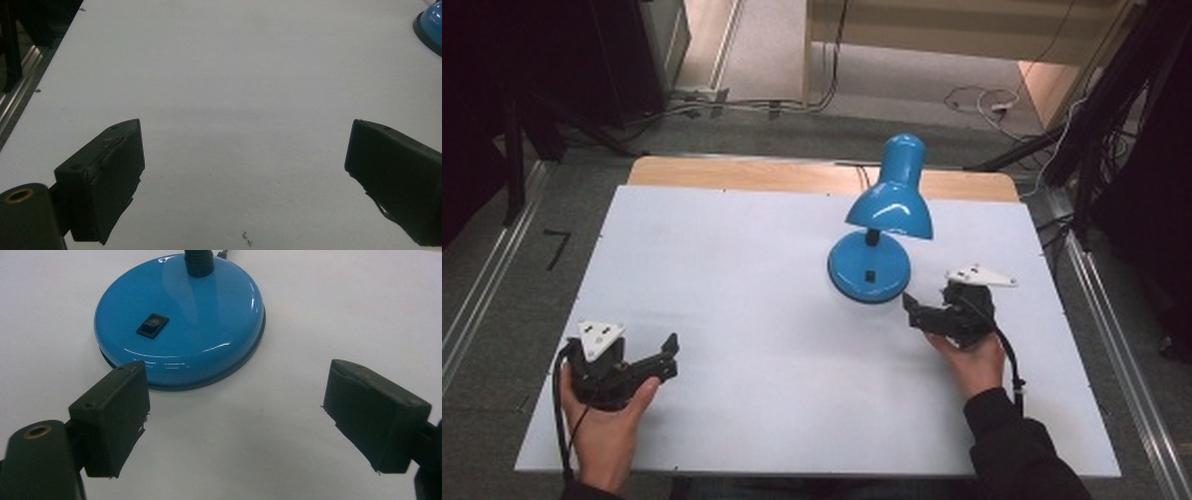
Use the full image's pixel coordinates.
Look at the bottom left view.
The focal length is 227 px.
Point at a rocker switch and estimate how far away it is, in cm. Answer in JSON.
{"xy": [152, 326], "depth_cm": 16.1}
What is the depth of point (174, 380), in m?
0.156
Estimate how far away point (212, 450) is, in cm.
14.1
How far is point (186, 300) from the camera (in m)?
0.178
